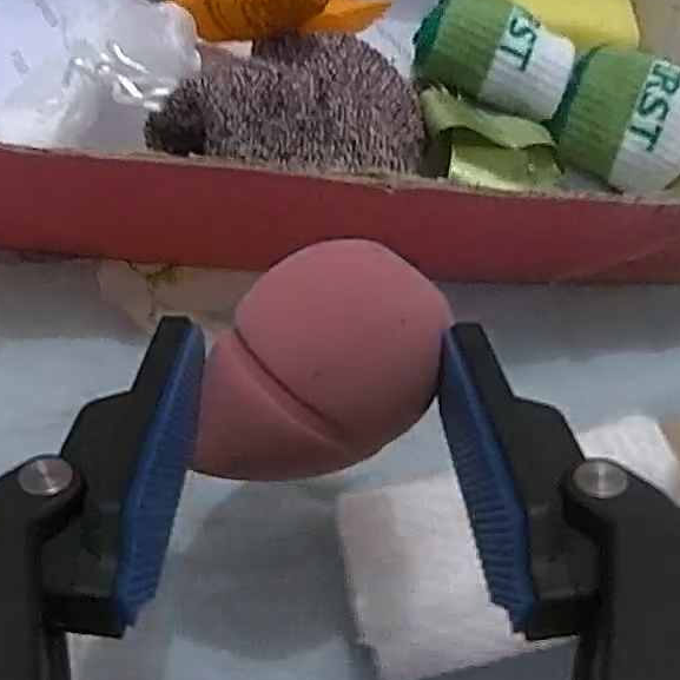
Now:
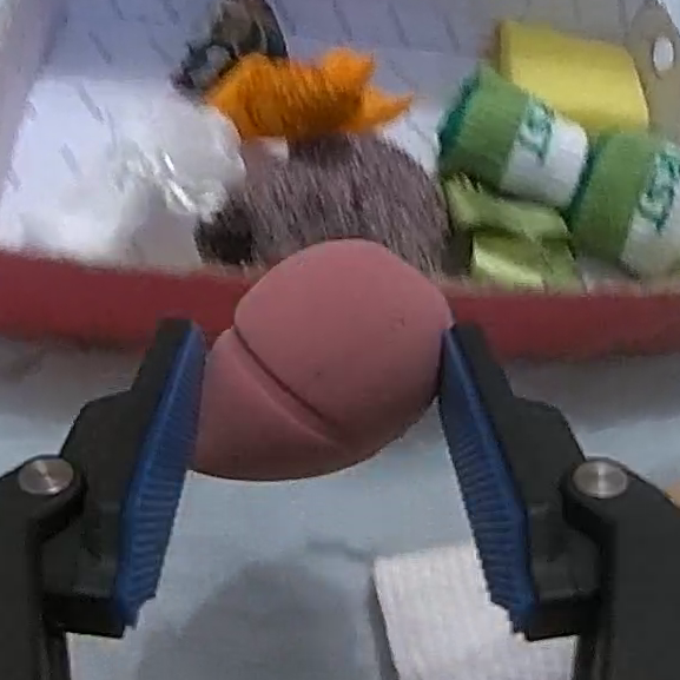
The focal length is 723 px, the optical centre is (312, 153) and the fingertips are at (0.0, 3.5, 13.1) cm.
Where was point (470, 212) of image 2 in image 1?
[448, 120]
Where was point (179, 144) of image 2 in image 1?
[133, 40]
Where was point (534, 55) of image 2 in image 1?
out of view
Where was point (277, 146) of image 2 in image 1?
[240, 48]
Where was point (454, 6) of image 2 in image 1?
out of view
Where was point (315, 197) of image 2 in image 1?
[276, 91]
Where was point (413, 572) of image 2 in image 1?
[378, 508]
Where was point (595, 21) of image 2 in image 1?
out of view
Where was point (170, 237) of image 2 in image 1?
[116, 129]
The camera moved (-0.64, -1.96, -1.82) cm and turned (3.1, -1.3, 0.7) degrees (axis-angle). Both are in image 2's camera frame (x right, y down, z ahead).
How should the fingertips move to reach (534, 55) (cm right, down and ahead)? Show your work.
Match in image 1: out of view, so can't triangulate
Depth by eye ≈ 30.7 cm
Right of the camera ≈ 9.8 cm
Down from the camera ≈ -4.3 cm
From the fingertips = (right, down, depth) − fingertips = (9.8, -4.3, 30.7) − (0.0, 3.5, 13.1) = (9.8, -7.8, 17.6) cm
Is that point where the fingertips would close? no
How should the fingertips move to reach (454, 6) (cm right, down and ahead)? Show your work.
Match in image 1: out of view, so can't triangulate
Depth by eye ≈ 32.5 cm
Right of the camera ≈ 6.6 cm
Down from the camera ≈ -6.8 cm
From the fingertips = (right, down, depth) − fingertips = (6.6, -6.8, 32.5) − (0.0, 3.5, 13.1) = (6.6, -10.3, 19.4) cm
Is that point where the fingertips would close? no
